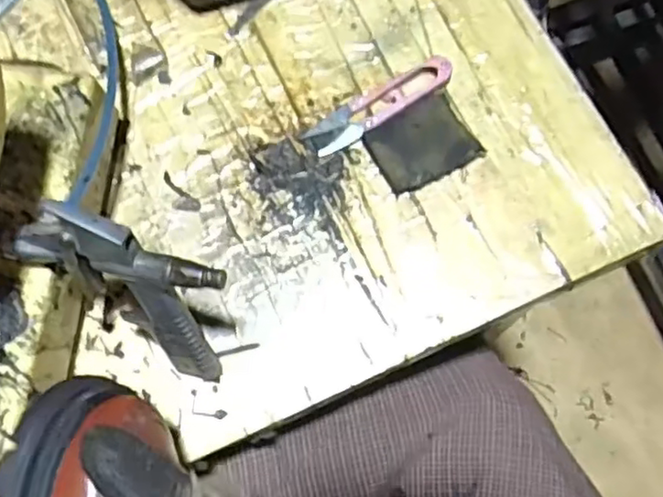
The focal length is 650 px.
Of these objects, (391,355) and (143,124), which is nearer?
(391,355)

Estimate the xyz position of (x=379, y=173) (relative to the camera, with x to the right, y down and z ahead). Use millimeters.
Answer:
(30, -46, 404)

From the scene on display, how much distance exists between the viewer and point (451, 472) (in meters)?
0.40

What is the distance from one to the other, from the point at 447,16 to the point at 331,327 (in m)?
0.22

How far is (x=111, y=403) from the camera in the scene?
0.957ft

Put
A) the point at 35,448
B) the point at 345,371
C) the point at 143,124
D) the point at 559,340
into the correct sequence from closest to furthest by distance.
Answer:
1. the point at 35,448
2. the point at 345,371
3. the point at 143,124
4. the point at 559,340

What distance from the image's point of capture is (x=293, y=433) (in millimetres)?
411

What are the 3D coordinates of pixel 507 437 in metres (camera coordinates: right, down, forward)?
(0.109, 0.117, 0.402)

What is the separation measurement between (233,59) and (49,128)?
0.13 m

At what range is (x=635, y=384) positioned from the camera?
0.87m

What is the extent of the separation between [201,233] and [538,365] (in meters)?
0.62

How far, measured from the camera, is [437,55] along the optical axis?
0.42 m

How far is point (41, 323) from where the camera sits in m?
0.32

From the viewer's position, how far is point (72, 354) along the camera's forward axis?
1.212 feet

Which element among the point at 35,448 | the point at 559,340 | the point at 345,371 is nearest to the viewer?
the point at 35,448

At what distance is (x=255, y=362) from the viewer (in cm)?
37.2

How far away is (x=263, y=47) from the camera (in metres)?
0.43

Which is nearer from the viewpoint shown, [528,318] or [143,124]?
[143,124]

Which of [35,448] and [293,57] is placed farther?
[293,57]

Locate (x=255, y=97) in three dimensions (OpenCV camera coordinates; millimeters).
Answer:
(-48, -97, 420)

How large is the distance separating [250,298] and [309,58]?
0.16 m

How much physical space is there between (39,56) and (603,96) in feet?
2.81

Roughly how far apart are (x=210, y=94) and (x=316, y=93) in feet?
0.22
